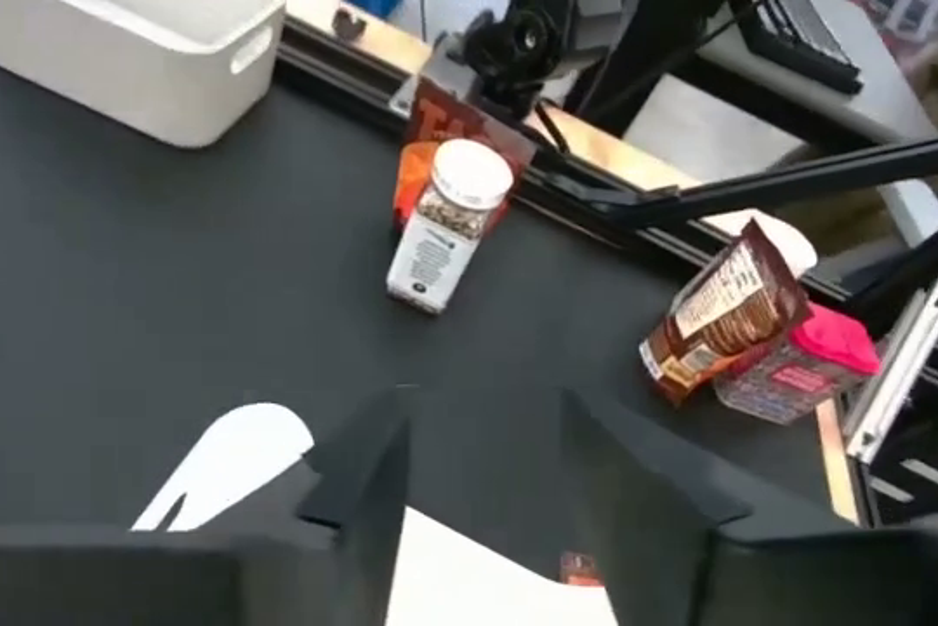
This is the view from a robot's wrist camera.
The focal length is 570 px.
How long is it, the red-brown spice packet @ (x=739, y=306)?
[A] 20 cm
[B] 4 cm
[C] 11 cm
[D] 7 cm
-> C
